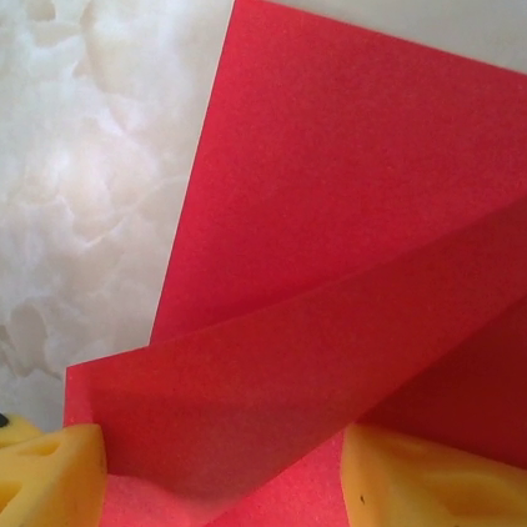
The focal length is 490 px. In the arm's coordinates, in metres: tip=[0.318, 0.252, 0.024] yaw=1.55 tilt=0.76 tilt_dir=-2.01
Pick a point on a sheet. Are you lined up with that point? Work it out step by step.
Sheet: pixel (222, 488)
Where the gripper would land if lowered straight down: (226, 448)
Gap right in the picture ≈ -0.002 m
Gap up in the picture ≈ -0.010 m
Picture right, in the arm's axes = (cos(yaw), sin(yaw)) = (cos(1.55), sin(1.55)) = (0.021, 1.000)
Picture up, in the arm's axes = (-sin(yaw), cos(yaw)) = (-1.000, 0.021)
Move = gap right × picture right + gap up × picture up = -0.002 × (0.021, 1.000) + (-0.010) × (-1.000, 0.021) = (0.010, -0.002) m
New position = tip + move = (0.318, 0.252) + (0.010, -0.002) = (0.328, 0.250) m
Distance to move = √(0.010² + (-0.002)²) = 0.010 m
Lined up (within 0.02 m)? 0.010 < 0.02, so yes
